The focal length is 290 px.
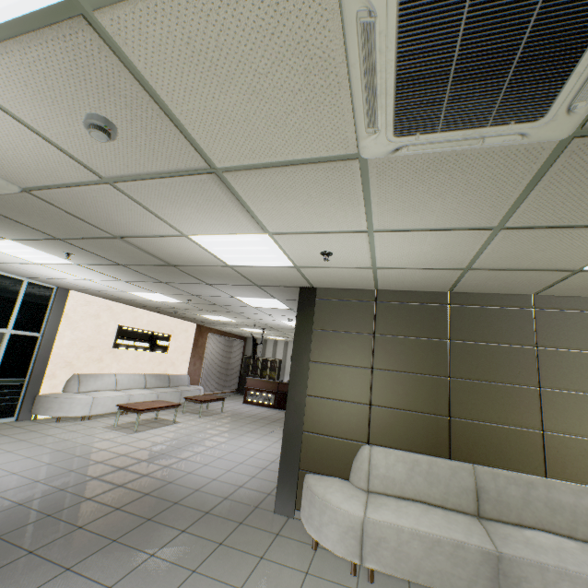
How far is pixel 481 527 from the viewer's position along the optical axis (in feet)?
10.1

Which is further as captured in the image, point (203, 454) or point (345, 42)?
point (203, 454)

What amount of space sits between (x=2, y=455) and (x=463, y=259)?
755cm

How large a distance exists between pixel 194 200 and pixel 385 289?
122 inches

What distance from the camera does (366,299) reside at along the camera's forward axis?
14.9ft

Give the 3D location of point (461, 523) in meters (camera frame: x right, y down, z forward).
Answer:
(1.75, 2.41, 3.09)

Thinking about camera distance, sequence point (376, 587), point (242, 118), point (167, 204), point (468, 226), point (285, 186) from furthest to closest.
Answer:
point (376, 587)
point (167, 204)
point (468, 226)
point (285, 186)
point (242, 118)

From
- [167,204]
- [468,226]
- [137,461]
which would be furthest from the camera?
[137,461]

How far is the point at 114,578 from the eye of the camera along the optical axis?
8.69ft

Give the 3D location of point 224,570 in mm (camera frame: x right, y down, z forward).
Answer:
(-683, 2724, 2900)

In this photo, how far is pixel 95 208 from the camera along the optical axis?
2.89 m

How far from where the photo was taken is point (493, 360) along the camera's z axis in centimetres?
386

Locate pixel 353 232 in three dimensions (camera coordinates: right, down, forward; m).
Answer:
(0.56, -0.57, 2.76)

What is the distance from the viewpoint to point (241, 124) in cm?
163

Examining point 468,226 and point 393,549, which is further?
point 393,549

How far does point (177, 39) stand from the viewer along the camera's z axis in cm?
122

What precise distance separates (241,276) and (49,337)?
6.21 m

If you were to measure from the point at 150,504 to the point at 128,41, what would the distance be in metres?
4.91

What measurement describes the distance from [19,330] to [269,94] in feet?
28.4

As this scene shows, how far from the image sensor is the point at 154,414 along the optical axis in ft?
30.6

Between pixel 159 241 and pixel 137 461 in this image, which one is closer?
pixel 159 241

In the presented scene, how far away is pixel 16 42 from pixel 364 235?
2.47 meters

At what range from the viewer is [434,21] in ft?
3.32
